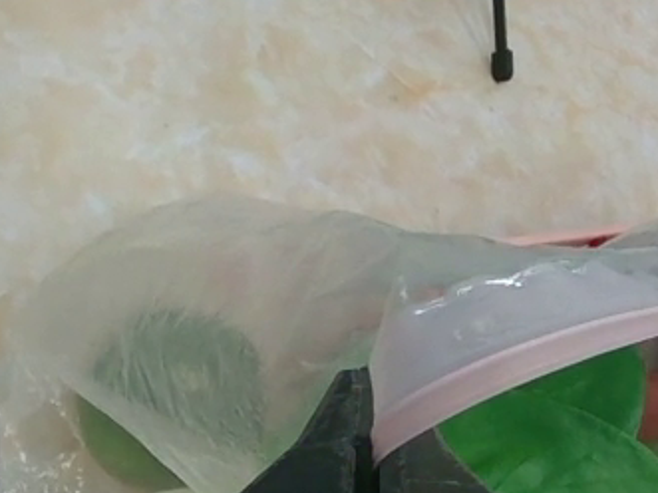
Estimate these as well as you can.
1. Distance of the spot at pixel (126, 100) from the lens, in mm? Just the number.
447
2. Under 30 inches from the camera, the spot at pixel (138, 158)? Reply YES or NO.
YES
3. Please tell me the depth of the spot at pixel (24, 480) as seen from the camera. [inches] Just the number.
13.4
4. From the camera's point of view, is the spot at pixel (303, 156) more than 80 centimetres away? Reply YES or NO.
NO
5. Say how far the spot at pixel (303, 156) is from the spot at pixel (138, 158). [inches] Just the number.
3.9
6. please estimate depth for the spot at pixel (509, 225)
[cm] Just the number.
56.1
